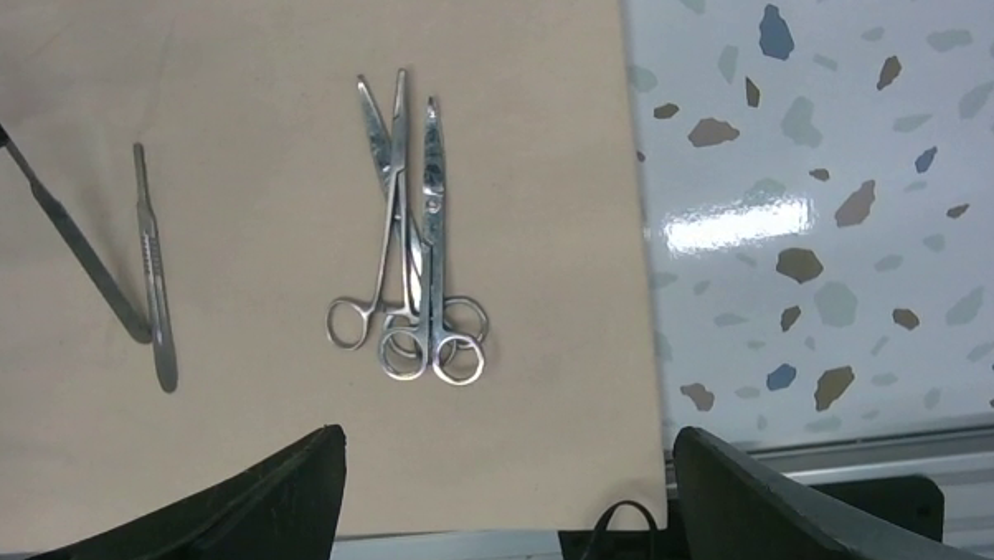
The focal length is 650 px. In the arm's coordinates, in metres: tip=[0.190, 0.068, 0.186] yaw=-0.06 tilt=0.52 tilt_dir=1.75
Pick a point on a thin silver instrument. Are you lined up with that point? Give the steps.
Thin silver instrument: at (165, 365)
Going straight down, the gripper lands at: (564, 268)
Error right in the picture ≈ -0.223 m
Error up in the picture ≈ -0.060 m
Picture right, in the arm's axes = (cos(yaw), sin(yaw)) = (cos(-0.06), sin(-0.06)) = (0.998, -0.060)
Picture up, in the arm's axes = (-sin(yaw), cos(yaw)) = (0.060, 0.998)
Move = error right * picture right + error up * picture up = -0.223 * (0.998, -0.060) + (-0.060) * (0.060, 0.998) = (-0.226, -0.046) m
Goal = tip + move = (0.190, 0.068) + (-0.226, -0.046) = (-0.036, 0.022) m
Distance to move = sqrt((-0.226)^2 + (-0.046)^2) = 0.231 m
Lined up (within 0.02 m)? 0.231 >= 0.02, so no
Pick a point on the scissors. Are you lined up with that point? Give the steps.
Scissors: at (387, 147)
Going straight down, the gripper lands at: (564, 268)
Error right in the picture ≈ -0.083 m
Error up in the picture ≈ 0.056 m
Picture right, in the arm's axes = (cos(yaw), sin(yaw)) = (cos(-0.06), sin(-0.06)) = (0.998, -0.060)
Picture up, in the arm's axes = (-sin(yaw), cos(yaw)) = (0.060, 0.998)
Move = error right * picture right + error up * picture up = -0.083 * (0.998, -0.060) + 0.056 * (0.060, 0.998) = (-0.079, 0.061) m
Goal = tip + move = (0.190, 0.068) + (-0.079, 0.061) = (0.111, 0.129) m
Distance to move = sqrt((-0.079)^2 + 0.061^2) = 0.100 m
Lined up (within 0.02 m)? 0.100 >= 0.02, so no
